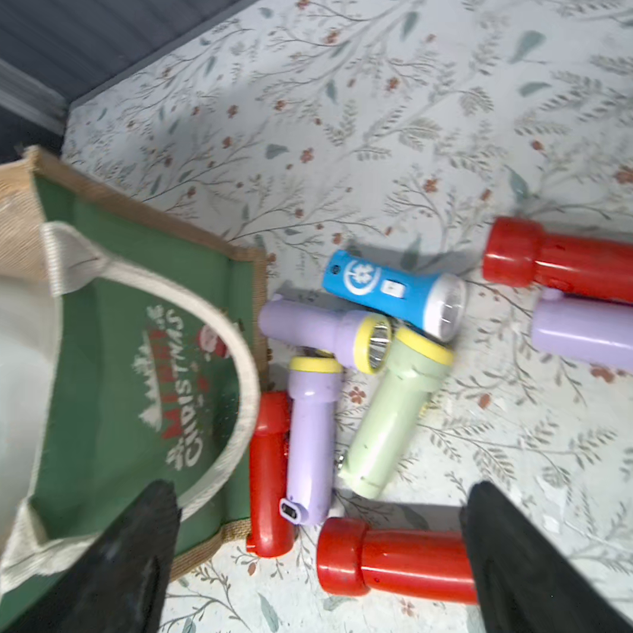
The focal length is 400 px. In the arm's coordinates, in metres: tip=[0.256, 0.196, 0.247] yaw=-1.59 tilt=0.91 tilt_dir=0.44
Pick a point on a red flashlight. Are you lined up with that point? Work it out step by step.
Red flashlight: pixel (396, 562)
Spot straight below the gripper: (485, 448)
Error right in the image ≈ -0.057 m
Error up in the image ≈ -0.065 m
Image right, in the arm's axes = (cos(yaw), sin(yaw)) = (cos(-1.59), sin(-1.59)) = (-0.019, -1.000)
Image up, in the arm's axes = (-sin(yaw), cos(yaw)) = (1.000, -0.019)
Move = error right * image right + error up * image up = -0.057 * (-0.019, -1.000) + (-0.065) * (1.000, -0.019) = (-0.064, 0.058) m
Goal = tip + move = (0.256, 0.196) + (-0.064, 0.058) = (0.192, 0.254) m
Distance to move = sqrt((-0.064)^2 + 0.058^2) = 0.086 m
Lined up (within 0.02 m)? 0.086 >= 0.02, so no
